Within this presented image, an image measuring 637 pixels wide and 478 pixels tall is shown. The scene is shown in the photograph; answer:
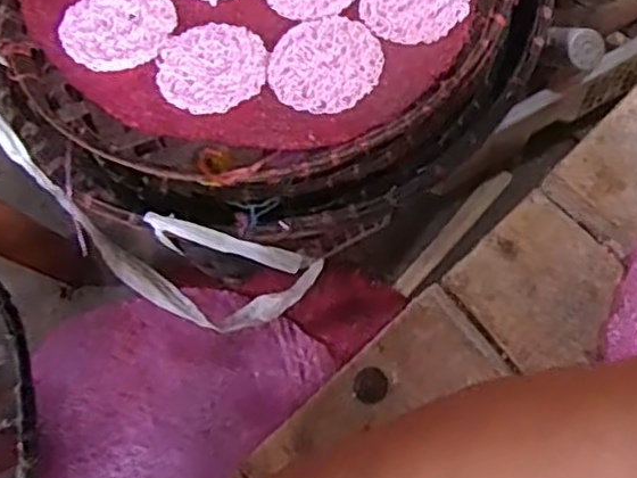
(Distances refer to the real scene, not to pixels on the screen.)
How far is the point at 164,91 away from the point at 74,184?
87 millimetres

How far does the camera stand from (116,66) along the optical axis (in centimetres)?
53.3

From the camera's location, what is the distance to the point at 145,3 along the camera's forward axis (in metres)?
0.554

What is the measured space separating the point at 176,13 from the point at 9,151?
0.514 ft

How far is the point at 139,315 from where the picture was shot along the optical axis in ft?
2.510

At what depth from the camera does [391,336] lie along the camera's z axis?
409mm

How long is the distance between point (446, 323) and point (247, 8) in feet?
0.964

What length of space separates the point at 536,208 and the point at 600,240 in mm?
41

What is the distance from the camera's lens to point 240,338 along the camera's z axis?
2.407 feet

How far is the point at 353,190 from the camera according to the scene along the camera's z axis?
0.526m

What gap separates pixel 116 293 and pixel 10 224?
0.131 meters

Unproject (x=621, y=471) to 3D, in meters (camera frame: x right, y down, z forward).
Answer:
(0.120, 0.090, 0.292)

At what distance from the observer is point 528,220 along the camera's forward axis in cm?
41.3

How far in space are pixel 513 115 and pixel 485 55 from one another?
0.336 feet

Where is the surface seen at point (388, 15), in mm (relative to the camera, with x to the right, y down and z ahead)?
(52, -165, 511)

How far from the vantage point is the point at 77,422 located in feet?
2.354

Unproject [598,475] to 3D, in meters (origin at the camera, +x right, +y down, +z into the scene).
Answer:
(0.111, 0.091, 0.293)

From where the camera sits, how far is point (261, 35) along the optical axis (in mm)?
531
